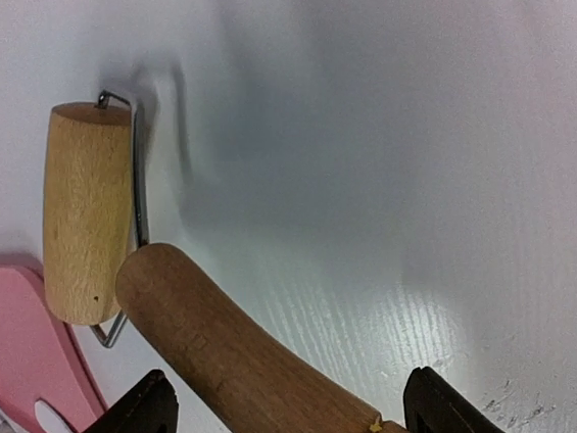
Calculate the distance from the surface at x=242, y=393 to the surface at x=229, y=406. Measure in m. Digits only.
0.006
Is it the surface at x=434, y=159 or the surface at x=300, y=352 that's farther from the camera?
surface at x=300, y=352
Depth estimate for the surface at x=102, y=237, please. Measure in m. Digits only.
0.122
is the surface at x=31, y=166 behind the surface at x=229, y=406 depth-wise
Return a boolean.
true
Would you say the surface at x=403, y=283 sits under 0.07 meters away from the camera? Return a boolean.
false
